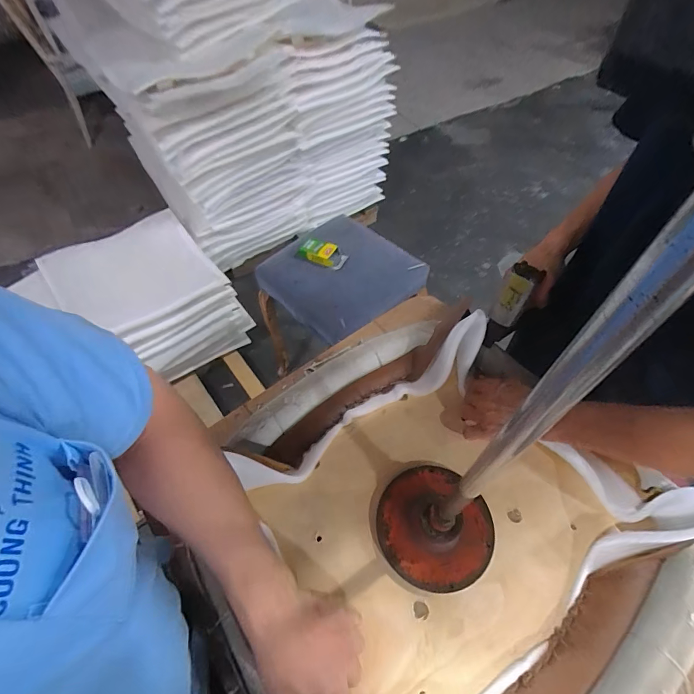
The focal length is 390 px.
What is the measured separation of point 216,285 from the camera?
1.584m

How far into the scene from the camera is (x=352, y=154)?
2.017m

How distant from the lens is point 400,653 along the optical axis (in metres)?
0.434

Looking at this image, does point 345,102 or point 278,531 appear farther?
point 345,102

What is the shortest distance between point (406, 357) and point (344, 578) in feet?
1.088

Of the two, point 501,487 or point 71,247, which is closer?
point 501,487

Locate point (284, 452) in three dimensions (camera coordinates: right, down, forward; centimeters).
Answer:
(-9.0, 15.2, 55.6)

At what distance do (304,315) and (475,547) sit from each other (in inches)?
35.42

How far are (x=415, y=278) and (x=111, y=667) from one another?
3.979ft

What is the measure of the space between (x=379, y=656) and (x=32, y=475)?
0.416 meters

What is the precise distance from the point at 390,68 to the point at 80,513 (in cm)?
207.5

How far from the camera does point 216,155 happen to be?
1605 mm

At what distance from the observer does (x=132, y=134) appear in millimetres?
2126

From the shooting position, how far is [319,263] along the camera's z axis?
1283 mm

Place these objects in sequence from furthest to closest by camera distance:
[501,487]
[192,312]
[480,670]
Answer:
[192,312] → [501,487] → [480,670]

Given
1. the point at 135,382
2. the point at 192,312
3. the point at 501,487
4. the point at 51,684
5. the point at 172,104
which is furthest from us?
the point at 192,312

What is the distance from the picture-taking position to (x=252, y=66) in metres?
1.349

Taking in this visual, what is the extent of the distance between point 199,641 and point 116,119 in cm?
269.3

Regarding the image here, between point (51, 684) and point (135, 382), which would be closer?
point (51, 684)

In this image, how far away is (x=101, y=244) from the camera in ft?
5.777

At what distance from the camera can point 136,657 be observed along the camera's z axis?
0.265 m

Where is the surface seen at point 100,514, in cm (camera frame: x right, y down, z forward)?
(-14.1, 9.6, 22.2)

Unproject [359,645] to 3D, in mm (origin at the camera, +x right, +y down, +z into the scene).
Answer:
(14, 326, 422)
